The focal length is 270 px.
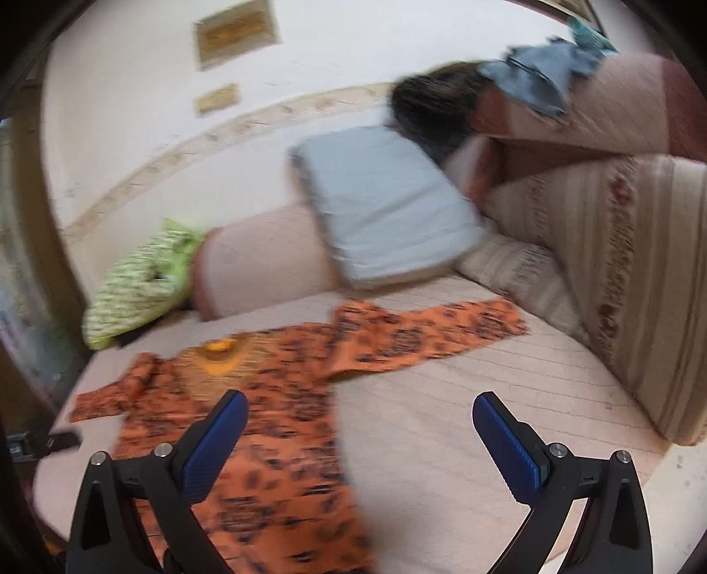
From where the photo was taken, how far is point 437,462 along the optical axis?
27.9 cm

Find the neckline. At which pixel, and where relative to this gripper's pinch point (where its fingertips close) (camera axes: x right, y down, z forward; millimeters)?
[221,357], offset (-291, 62, 390)

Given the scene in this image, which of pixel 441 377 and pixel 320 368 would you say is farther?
pixel 320 368

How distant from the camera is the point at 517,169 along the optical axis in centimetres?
56.5

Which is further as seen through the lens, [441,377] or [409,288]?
[409,288]

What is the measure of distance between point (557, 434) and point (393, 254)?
470mm

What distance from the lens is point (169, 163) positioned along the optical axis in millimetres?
761

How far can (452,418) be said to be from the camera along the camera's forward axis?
1.081 feet

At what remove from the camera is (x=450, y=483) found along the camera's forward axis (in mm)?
252

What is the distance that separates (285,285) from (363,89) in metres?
0.750

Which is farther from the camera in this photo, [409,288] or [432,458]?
[409,288]

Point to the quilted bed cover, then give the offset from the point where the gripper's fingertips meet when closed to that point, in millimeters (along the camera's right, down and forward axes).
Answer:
[463,424], offset (137, 112, 188)

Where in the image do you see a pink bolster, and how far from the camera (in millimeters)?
[261,260], 715 millimeters

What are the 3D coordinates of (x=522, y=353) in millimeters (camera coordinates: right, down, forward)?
(276, 71, 395)

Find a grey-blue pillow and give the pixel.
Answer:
(384,207)

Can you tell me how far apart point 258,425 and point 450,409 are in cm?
27.4

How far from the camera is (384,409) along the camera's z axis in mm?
372

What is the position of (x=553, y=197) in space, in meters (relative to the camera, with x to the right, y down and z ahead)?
(0.406, -0.237, 0.422)

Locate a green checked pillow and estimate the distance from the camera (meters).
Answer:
(142, 282), 0.564 meters

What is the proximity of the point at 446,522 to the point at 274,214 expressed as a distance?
88.9 centimetres

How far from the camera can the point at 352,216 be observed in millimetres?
597

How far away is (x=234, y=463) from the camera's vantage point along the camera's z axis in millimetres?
314
